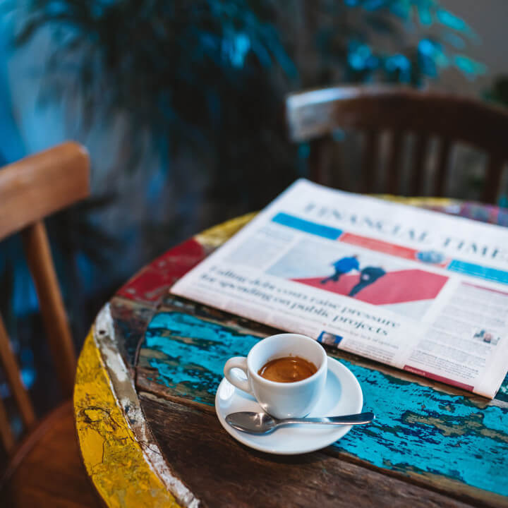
Query: Estimate the camera's range to the white saucer. I need it in millimeters.
Result: around 614 mm
Query: What depth does the camera see the white espresso cup at (millimeters)?
Result: around 601 mm
Query: closer one? the wooden chair slat near 51,304 / the metal teaspoon
Result: the metal teaspoon
Query: Length of the straight line joining the wooden chair slat near 51,304 and the metal teaspoon near 274,422 (millimeters)?
Result: around 433 mm
Query: does point 18,172 exceed 2000 mm in distance from the camera
Answer yes or no.
Result: no
Query: Tell me the distance from the viewpoint to point 391,115. I need it in millimeters.
Result: around 1178 mm
Query: i need the depth for point 356,115
I need it in millimeters.
Result: around 1184 mm
Query: What's the as-the-crow-flies distance from point 356,115 to the white espresso cup near 276,390 (millimeters)?
Result: around 676 mm
